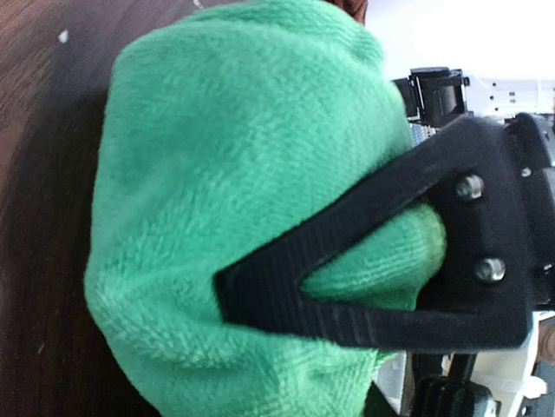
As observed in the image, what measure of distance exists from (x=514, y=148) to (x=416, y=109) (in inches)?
14.24

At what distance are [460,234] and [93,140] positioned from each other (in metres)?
0.09

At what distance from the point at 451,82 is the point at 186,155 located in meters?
0.39

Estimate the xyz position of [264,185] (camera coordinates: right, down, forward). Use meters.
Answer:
(-0.004, -0.006, 0.056)

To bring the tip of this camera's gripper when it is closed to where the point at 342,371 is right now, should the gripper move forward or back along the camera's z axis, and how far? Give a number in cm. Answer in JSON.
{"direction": "back", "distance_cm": 3.6}

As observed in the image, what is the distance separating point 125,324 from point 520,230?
9.1cm

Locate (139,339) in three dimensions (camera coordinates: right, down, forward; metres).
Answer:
(-0.028, 0.024, 0.049)

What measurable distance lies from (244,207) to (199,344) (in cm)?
2.8

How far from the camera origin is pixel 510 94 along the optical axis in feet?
0.91

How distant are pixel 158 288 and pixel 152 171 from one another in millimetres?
23

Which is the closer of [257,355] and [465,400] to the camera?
[257,355]

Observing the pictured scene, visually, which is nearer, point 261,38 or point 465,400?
point 261,38

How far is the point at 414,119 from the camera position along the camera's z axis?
1.285 ft

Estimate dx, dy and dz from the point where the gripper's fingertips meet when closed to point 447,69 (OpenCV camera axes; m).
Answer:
(0.214, -0.248, 0.220)

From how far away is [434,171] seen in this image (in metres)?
0.06

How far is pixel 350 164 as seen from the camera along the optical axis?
6.0 centimetres

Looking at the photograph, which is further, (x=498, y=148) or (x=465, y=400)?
(x=465, y=400)

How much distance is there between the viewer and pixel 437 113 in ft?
1.15

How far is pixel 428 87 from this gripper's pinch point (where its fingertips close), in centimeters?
38.9

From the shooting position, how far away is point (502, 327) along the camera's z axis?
54 mm

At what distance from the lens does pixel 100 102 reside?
64 mm

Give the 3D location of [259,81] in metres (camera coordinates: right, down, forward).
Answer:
(-0.005, -0.027, 0.054)

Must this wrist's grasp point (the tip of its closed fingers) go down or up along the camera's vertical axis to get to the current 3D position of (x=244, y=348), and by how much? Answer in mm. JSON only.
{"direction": "up", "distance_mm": 27}

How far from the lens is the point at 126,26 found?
0.226 ft

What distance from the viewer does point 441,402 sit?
0.10 metres
